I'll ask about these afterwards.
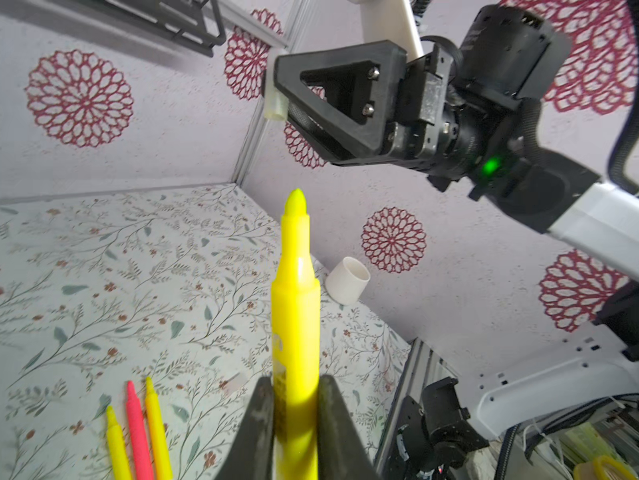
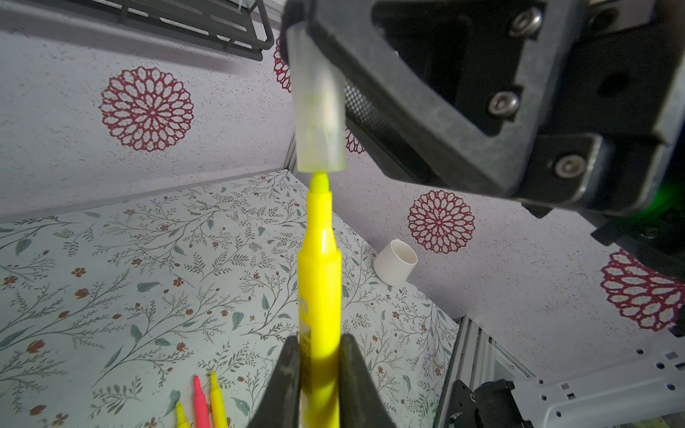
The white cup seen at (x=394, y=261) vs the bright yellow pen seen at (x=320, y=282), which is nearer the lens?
the bright yellow pen
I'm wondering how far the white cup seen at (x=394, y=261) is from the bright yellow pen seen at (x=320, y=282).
roughly 57.6 cm
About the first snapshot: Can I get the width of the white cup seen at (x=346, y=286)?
roughly 9.1 cm
